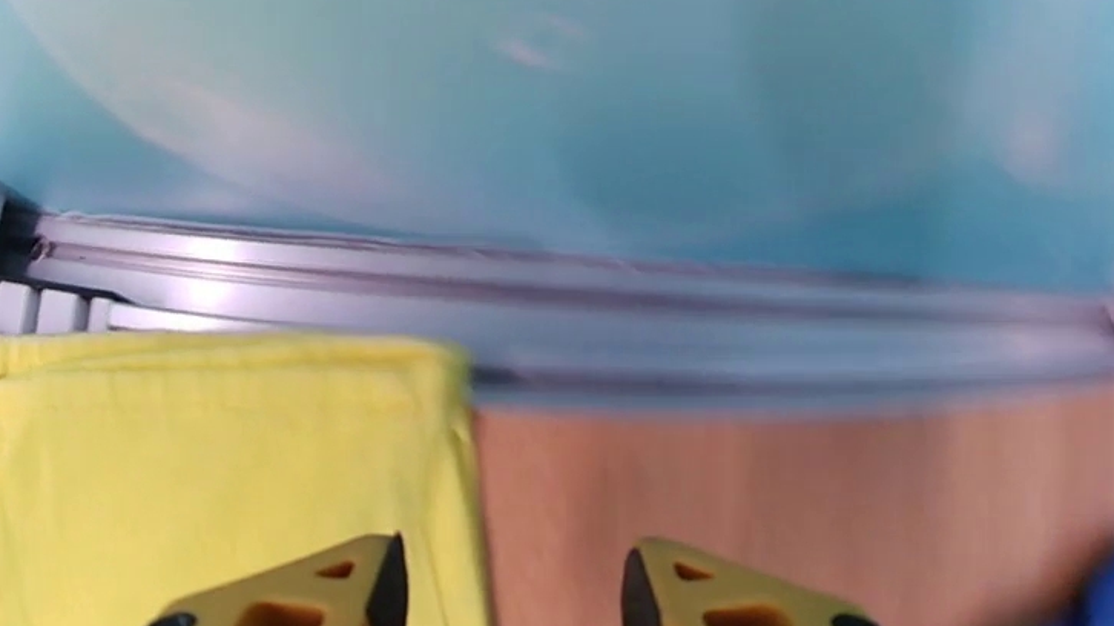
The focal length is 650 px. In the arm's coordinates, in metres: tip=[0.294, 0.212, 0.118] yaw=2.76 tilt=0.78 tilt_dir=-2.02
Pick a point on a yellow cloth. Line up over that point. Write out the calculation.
Yellow cloth: at (129, 471)
Spot straight below the gripper: (502, 506)
Offset right in the image ≈ -0.133 m
Offset up in the image ≈ 0.001 m
Image right, in the arm's axes = (cos(yaw), sin(yaw)) = (cos(2.76), sin(2.76)) = (-0.928, 0.372)
Image up, in the arm's axes = (-sin(yaw), cos(yaw)) = (-0.372, -0.928)
Move = offset right × image right + offset up × image up = -0.133 × (-0.928, 0.372) + 0.001 × (-0.372, -0.928) = (0.123, -0.050) m
Goal = tip + move = (0.294, 0.212) + (0.123, -0.050) = (0.417, 0.162) m
Length of the move = √(0.123² + (-0.050)²) = 0.133 m
Lined up already (within 0.02 m)? 0.133 ≥ 0.02, so no
